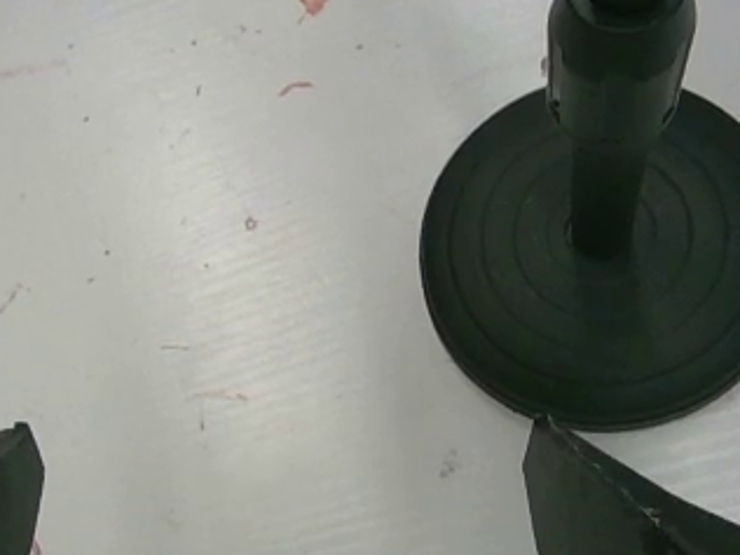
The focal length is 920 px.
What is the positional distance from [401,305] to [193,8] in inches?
5.61

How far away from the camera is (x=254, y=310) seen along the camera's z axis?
311 mm

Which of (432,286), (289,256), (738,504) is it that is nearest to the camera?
(738,504)

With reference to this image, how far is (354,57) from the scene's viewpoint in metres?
0.33

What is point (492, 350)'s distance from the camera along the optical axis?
27.9 centimetres

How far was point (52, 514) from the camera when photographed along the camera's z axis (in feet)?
1.01

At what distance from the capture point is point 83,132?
34.4 cm

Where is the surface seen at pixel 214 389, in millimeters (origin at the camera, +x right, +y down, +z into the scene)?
(-52, 38, 306)

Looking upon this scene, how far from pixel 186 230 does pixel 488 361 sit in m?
0.12

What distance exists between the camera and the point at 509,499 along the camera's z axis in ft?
0.91

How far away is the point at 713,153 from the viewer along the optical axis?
28.1 cm

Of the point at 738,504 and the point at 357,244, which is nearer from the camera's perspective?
the point at 738,504

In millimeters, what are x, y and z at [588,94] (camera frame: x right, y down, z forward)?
(39, -32, 168)

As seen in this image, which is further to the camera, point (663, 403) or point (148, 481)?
point (148, 481)

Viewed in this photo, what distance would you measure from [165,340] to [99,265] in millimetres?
40

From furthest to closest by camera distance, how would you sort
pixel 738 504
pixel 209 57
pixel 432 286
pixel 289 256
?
pixel 209 57
pixel 289 256
pixel 432 286
pixel 738 504

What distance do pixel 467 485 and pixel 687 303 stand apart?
0.275 ft

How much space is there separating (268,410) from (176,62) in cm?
13.7

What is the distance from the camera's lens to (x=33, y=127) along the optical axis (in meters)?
0.35

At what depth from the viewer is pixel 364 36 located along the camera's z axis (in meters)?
0.33

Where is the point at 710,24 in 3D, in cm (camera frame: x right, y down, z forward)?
(10.8, -8.0, 30.3)

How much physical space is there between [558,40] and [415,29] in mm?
169
